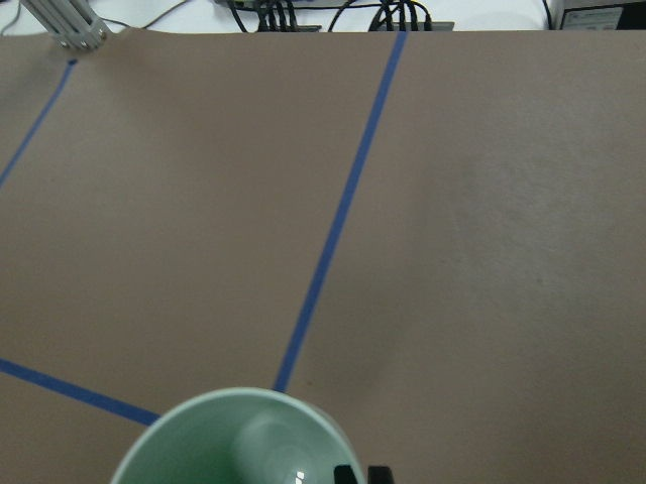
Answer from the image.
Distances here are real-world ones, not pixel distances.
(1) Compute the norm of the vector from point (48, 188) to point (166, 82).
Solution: 5.9 in
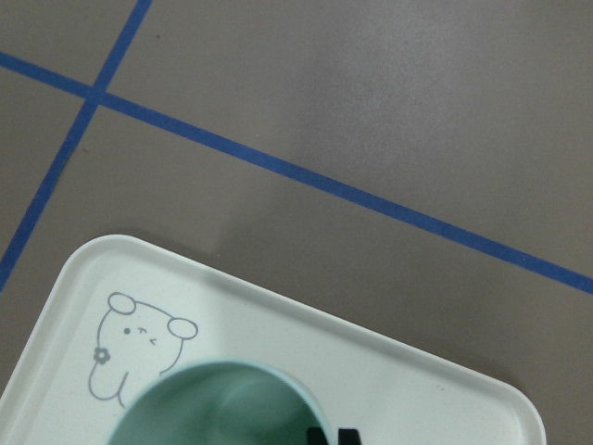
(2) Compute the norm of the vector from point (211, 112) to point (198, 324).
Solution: 5.4 in
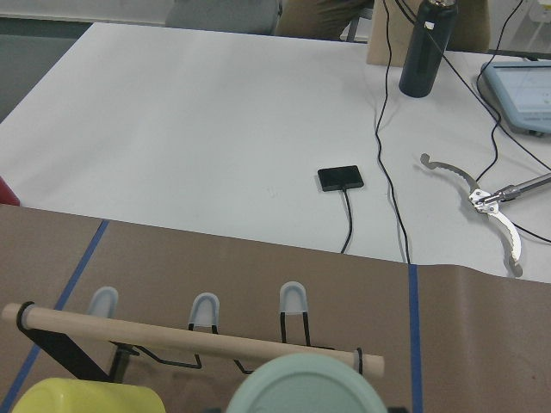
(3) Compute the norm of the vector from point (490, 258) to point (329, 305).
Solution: 12.4 in
